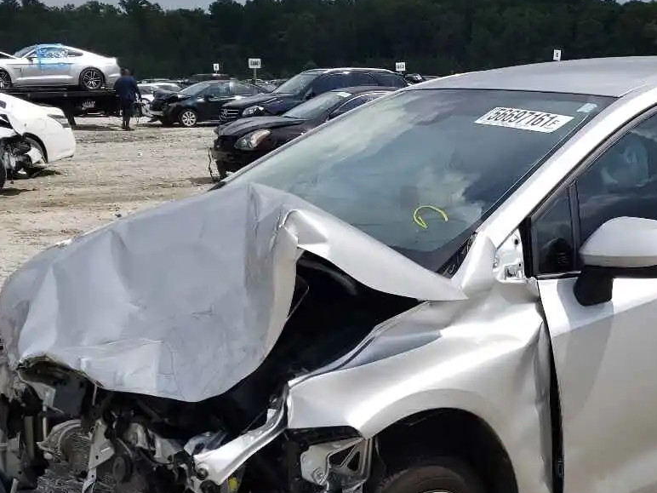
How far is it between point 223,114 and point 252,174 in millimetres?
17611

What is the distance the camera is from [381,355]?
307 centimetres

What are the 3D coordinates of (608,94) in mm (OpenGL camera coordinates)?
(1009, 548, -3871)

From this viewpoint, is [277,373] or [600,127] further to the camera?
[600,127]

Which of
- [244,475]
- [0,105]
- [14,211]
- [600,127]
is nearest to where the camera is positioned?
[244,475]

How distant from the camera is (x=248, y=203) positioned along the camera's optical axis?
347 centimetres

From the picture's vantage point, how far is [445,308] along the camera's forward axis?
3.22 metres

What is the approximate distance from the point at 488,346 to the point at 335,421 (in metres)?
0.62

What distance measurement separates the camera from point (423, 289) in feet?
10.1

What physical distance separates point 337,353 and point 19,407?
4.21 ft

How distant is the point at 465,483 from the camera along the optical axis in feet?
10.5

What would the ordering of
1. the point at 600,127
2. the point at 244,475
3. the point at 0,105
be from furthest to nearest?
1. the point at 0,105
2. the point at 600,127
3. the point at 244,475

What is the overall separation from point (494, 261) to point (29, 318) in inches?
58.2

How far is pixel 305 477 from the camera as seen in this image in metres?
2.87

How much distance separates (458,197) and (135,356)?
1201mm

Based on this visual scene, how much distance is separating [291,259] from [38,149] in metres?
15.1

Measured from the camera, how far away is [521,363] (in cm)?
327

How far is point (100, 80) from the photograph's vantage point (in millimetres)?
32315

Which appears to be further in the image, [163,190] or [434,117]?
[163,190]

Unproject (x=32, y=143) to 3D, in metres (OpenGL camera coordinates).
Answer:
(-4.51, 1.56, -17.24)

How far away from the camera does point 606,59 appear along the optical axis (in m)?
4.66

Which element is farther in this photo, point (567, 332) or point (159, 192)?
point (159, 192)

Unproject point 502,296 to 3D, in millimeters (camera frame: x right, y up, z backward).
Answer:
(540, -155, -3323)
